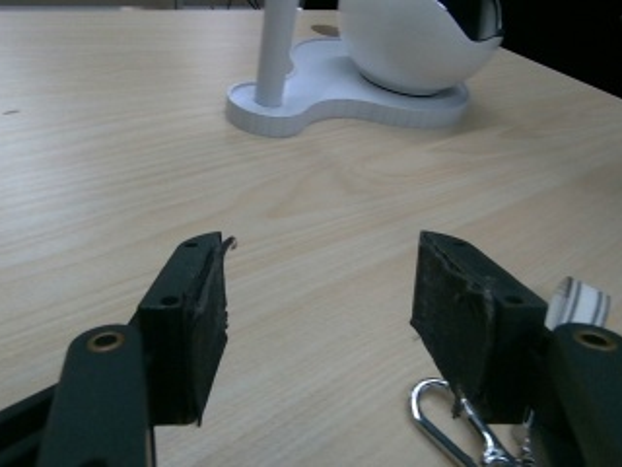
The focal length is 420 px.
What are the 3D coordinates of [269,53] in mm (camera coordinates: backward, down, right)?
(-271, -116, -27)

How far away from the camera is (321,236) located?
0.727 feet

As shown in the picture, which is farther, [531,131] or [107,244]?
[531,131]

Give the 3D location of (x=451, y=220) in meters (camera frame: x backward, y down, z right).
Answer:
(-0.257, -0.007, 0.084)

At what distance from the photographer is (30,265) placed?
16.7 centimetres

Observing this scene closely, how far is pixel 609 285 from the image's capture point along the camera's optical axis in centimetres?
24.3

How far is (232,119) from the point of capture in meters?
0.289

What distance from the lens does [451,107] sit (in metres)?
0.357

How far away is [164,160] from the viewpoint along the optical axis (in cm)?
24.2

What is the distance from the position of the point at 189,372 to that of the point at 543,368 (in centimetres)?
5.7

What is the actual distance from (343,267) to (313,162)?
9.3cm

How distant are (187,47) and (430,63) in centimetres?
21.9

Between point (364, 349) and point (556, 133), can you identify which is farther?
point (556, 133)

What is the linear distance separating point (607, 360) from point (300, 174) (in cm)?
21.3

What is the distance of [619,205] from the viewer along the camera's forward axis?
12.53 inches

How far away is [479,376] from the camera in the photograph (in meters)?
0.075

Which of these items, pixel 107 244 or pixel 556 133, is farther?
pixel 556 133

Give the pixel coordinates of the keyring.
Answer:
(448, 429)
